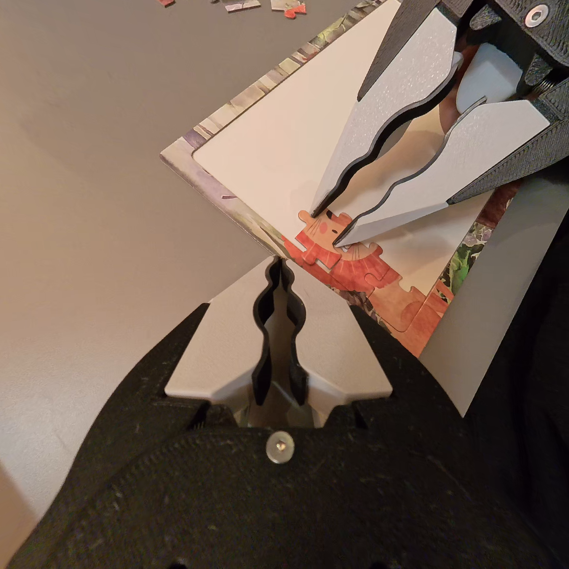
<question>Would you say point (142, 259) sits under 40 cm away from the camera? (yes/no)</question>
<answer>yes</answer>
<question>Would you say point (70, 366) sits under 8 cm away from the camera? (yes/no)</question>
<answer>no</answer>
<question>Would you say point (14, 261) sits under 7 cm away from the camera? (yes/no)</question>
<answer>no</answer>
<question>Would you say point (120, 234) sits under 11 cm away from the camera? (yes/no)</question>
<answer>no</answer>
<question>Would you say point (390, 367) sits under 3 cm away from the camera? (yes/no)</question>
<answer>no</answer>
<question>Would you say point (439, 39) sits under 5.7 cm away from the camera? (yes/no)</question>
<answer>no</answer>
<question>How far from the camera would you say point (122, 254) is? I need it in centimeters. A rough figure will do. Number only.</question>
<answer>14</answer>
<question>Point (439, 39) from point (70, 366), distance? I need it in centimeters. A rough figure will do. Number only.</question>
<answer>23</answer>
